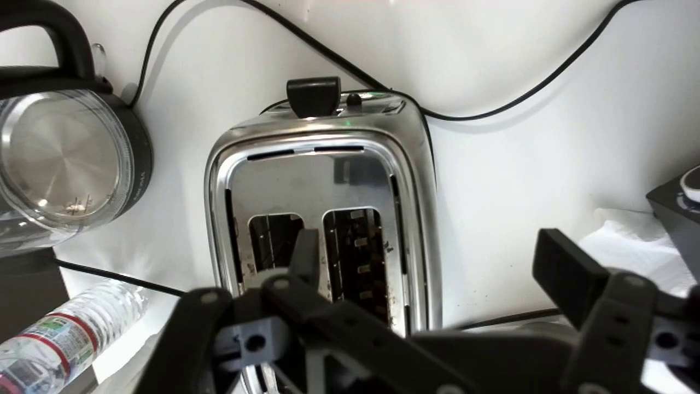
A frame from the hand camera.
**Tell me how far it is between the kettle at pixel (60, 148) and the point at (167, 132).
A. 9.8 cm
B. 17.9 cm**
A

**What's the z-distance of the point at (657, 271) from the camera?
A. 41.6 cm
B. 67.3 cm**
A

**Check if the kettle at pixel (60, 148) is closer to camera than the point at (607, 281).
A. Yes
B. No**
B

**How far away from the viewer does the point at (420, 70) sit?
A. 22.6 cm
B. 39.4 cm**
B

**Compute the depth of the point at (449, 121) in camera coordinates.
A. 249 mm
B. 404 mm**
B

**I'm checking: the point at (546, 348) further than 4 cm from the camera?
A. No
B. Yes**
B

